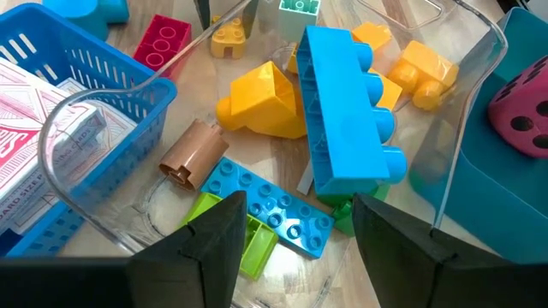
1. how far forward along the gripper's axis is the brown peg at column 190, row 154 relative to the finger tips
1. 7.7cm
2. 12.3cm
1.
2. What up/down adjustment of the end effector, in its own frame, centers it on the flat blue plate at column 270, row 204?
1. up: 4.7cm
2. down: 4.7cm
2.
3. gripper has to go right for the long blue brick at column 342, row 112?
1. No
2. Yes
2.
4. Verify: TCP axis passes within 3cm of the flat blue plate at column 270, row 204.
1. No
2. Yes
1.
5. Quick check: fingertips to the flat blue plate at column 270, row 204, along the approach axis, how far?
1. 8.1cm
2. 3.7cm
1.
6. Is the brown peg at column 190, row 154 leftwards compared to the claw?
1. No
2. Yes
2.
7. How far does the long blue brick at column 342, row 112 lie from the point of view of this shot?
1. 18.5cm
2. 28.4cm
1.
